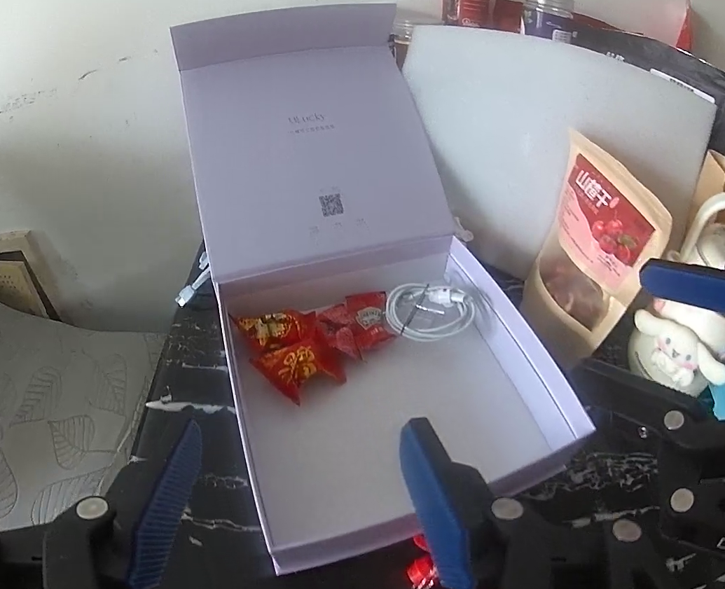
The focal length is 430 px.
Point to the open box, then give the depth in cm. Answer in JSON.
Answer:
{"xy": [533, 347], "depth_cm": 31.3}

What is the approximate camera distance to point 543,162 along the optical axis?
0.358 m

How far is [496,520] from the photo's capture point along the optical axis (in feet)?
0.244

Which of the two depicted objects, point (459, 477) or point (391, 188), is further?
point (391, 188)

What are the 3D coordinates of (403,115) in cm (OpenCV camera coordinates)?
(4.4, -17.5, 39.9)

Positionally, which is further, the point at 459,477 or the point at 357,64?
the point at 357,64

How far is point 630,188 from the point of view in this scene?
264mm

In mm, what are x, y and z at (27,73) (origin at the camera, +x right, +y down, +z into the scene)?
(-498, -354, 446)

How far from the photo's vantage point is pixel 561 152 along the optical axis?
0.343m

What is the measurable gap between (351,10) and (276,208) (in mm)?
217

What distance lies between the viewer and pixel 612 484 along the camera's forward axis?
27.6 centimetres

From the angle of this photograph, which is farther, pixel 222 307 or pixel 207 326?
pixel 207 326

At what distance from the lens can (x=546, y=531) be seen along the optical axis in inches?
2.75

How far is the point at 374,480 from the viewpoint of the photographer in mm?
281

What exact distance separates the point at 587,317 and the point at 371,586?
0.259 meters

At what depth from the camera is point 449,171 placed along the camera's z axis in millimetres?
411

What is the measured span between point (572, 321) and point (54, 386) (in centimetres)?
78.8

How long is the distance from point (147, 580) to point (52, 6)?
69.1 centimetres
